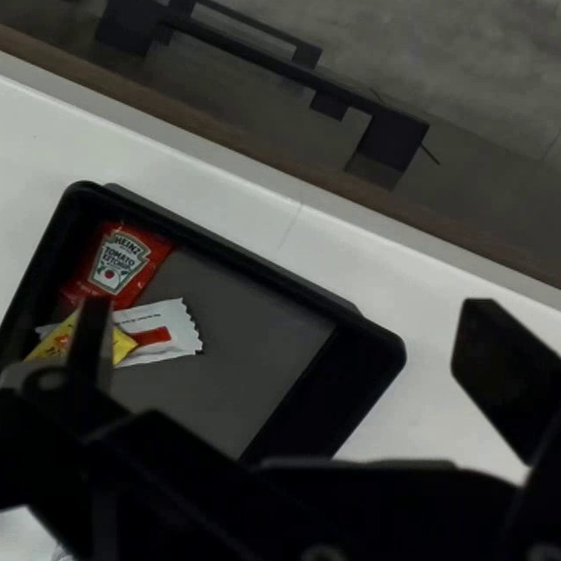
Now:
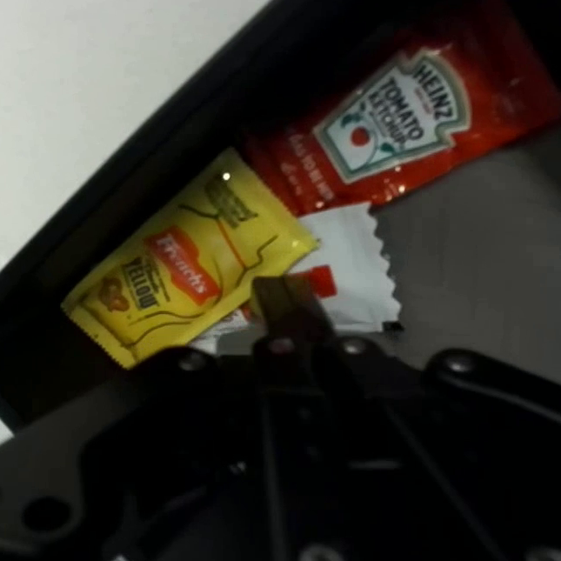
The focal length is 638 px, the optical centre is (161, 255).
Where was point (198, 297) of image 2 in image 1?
hidden
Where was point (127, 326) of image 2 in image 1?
hidden
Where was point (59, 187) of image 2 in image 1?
out of view
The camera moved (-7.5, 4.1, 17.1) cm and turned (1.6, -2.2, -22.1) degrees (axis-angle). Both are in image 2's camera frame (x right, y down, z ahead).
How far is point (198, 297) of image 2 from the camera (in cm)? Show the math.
Same point in image 1: hidden, so can't triangulate
Depth by eye ~ 18.7 cm
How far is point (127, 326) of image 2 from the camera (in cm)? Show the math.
Same point in image 1: hidden, so can't triangulate
Depth by eye ~ 19.9 cm
